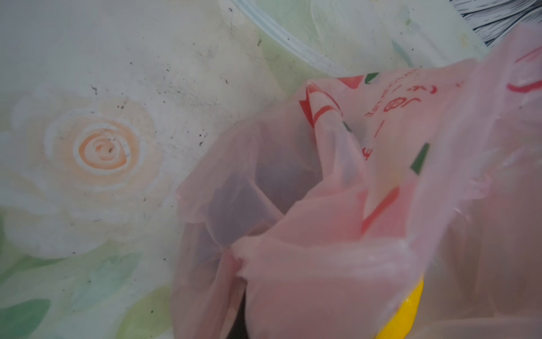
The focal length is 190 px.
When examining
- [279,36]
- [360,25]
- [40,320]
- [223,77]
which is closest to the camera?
[40,320]

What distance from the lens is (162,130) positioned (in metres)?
0.140

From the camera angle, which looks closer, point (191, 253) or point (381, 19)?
point (191, 253)

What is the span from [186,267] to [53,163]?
10.2 centimetres

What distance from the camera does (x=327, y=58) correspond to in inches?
8.29

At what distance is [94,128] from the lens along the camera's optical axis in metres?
0.125

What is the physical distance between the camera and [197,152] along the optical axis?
0.146 meters

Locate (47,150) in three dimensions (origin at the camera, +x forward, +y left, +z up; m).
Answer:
(0.115, 0.132, 0.008)

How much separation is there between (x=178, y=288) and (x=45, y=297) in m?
0.069

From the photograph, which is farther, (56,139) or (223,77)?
(223,77)

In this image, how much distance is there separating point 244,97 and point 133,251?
13.4 cm

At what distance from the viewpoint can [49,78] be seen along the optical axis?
12.1cm

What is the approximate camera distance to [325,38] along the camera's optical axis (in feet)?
0.704

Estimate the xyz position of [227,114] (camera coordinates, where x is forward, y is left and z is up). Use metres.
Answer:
(0.160, 0.032, 0.039)

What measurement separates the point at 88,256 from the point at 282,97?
0.179 metres

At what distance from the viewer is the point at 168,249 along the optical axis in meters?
0.130

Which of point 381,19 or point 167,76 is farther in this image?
point 381,19

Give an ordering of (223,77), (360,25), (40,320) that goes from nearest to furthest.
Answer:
(40,320) < (223,77) < (360,25)

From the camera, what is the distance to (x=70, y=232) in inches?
4.48

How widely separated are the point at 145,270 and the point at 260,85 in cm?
16.0

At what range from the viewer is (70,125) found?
121 millimetres

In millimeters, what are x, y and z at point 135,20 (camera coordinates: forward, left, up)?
(145, 99, 102)

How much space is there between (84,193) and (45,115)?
2.01 inches
